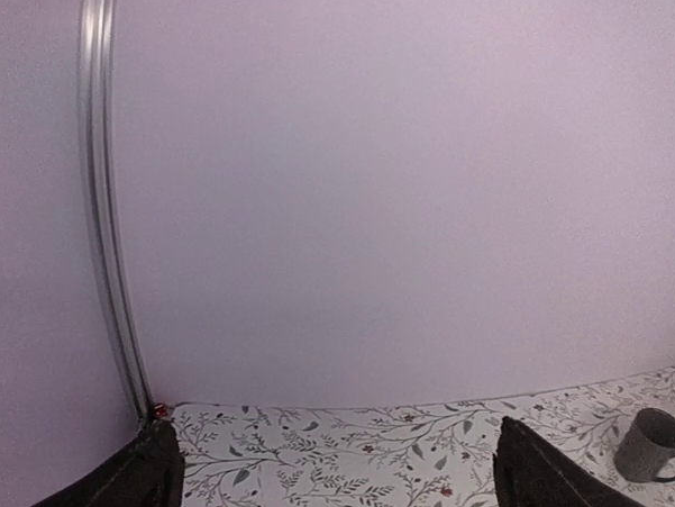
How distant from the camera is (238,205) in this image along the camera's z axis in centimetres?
44.8

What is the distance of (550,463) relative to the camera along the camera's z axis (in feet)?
0.225

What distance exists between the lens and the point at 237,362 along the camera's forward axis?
52.9cm

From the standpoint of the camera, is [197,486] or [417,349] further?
[417,349]

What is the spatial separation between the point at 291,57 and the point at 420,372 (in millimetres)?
472

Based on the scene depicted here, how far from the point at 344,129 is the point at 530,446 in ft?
1.308

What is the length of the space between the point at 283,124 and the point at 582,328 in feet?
1.886

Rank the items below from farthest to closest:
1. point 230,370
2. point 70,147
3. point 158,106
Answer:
1. point 230,370
2. point 158,106
3. point 70,147

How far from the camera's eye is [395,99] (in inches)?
16.43

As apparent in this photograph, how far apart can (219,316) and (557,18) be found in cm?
61.0

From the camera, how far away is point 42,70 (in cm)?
27.0

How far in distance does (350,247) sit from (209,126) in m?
0.227

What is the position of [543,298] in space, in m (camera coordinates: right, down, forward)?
(0.317, 0.069, 0.531)

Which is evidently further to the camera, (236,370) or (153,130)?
(236,370)

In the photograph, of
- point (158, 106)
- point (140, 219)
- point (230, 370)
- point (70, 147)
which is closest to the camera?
point (70, 147)

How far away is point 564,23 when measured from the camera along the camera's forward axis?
38.4 cm

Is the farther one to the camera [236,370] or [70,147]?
[236,370]

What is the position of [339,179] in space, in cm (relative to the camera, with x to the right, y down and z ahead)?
(0.3, -8.7, 44.7)

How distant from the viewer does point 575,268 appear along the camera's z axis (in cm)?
51.6

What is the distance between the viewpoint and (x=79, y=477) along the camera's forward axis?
33.9cm

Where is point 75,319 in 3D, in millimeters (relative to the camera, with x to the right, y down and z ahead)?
(-311, 79, 379)

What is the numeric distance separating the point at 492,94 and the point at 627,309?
0.470 m

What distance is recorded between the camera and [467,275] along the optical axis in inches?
19.95
